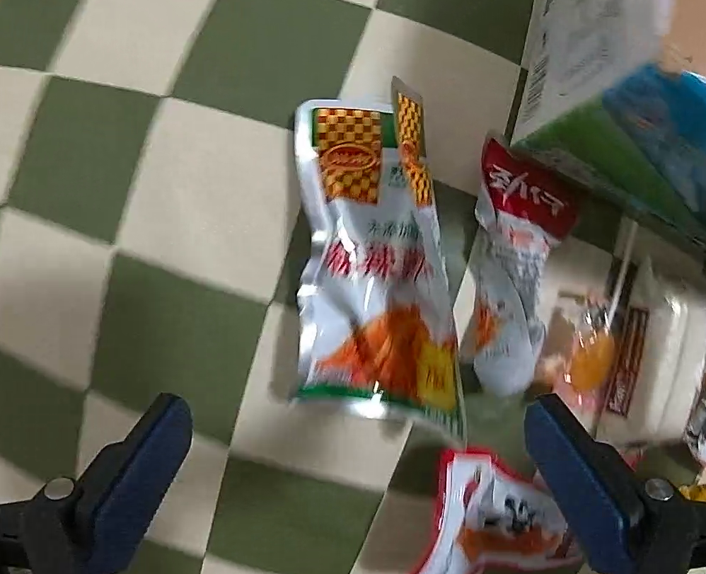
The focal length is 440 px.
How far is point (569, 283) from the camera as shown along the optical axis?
0.20 meters

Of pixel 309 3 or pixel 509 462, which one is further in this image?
pixel 509 462

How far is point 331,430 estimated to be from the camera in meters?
0.19

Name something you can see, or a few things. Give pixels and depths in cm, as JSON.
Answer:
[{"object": "silver chilli-strip packet", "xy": [378, 280], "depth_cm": 18.1}, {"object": "green-and-cream checked tabletop", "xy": [226, 25], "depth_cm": 17.3}]

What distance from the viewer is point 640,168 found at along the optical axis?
0.15 m

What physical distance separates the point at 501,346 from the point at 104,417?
196mm

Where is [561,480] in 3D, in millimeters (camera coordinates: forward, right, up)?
(83, 47, -44)

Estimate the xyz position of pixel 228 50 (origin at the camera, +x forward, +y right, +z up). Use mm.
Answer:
(174, -58, 109)

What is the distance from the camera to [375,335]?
0.18 meters

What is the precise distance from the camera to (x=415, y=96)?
0.599ft

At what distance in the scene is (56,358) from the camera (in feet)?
0.58

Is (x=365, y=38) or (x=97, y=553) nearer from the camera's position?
(x=97, y=553)

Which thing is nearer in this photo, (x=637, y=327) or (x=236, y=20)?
(x=236, y=20)

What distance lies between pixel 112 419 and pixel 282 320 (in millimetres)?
101

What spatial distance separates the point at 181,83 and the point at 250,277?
3.80 inches

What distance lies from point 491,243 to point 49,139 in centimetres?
22.3

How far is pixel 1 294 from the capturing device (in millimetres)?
172

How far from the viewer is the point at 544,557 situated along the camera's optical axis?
206mm
